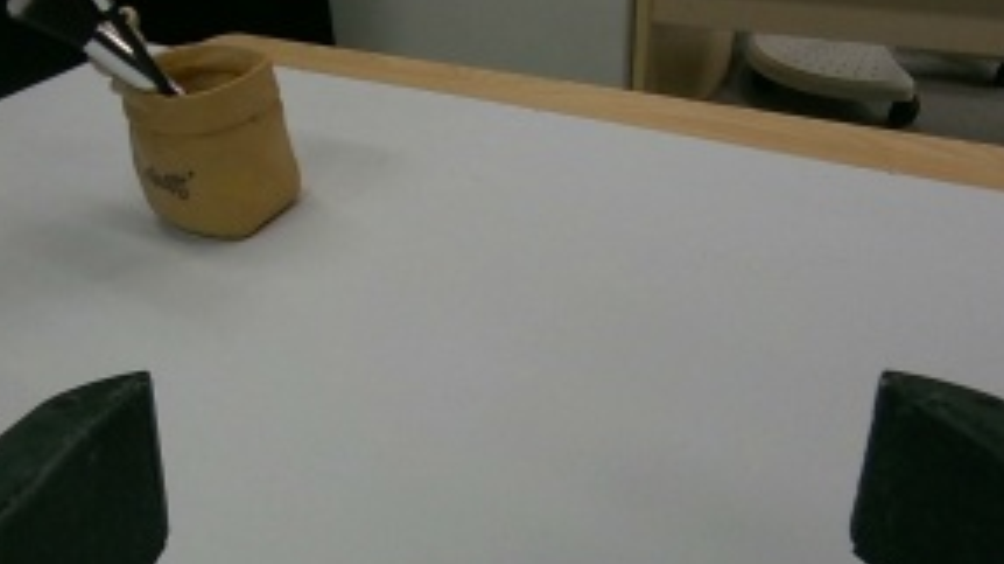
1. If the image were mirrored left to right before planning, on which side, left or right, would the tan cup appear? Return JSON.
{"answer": "right"}
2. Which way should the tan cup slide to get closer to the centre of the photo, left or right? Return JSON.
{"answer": "right"}
